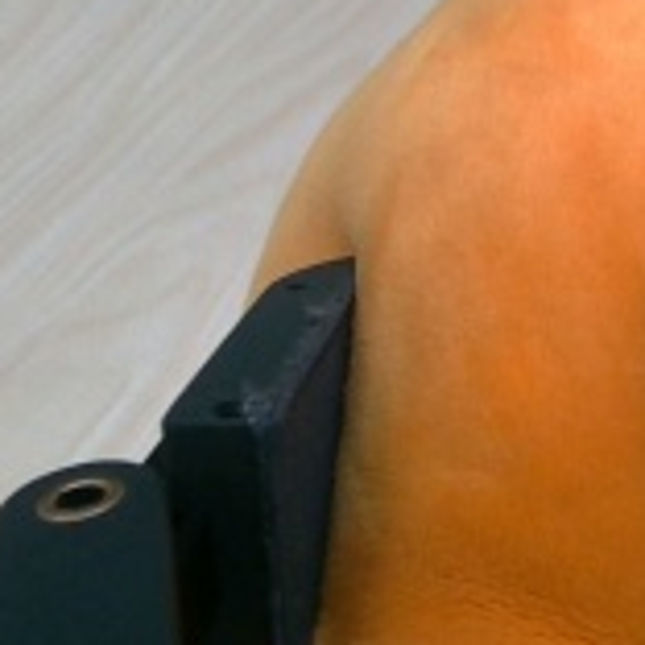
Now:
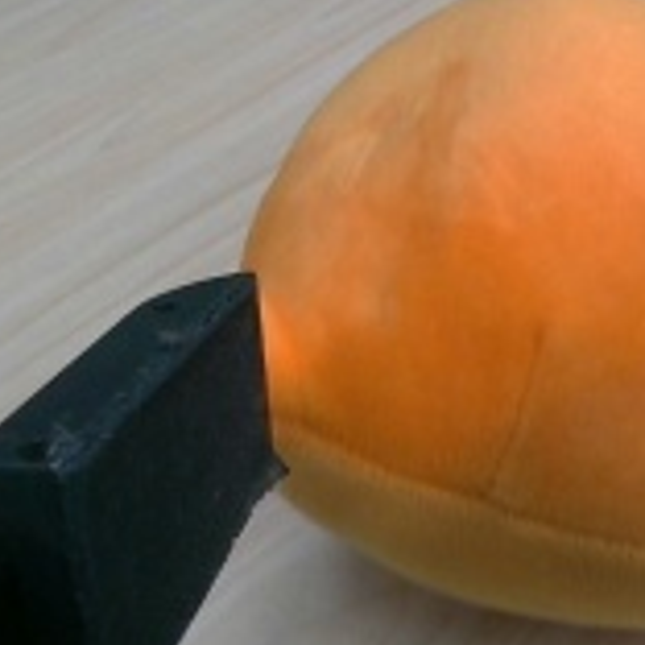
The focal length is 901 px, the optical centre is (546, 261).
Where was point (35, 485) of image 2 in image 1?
on the gripper
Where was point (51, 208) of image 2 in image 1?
out of view
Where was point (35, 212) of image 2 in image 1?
out of view
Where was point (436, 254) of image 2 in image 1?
moved
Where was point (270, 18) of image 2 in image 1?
out of view
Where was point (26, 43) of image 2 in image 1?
out of view
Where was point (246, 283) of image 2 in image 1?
on the gripper
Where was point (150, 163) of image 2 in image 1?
out of view
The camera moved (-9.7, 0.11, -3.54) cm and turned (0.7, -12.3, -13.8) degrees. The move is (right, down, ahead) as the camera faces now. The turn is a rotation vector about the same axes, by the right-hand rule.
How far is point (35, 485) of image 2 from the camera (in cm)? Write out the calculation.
Match in image 1: it moves with the camera, so can't triangulate
Estimated depth: about 6.2 cm
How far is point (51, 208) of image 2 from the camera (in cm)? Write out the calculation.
Match in image 1: out of view, so can't triangulate
Estimated depth: about 27.9 cm
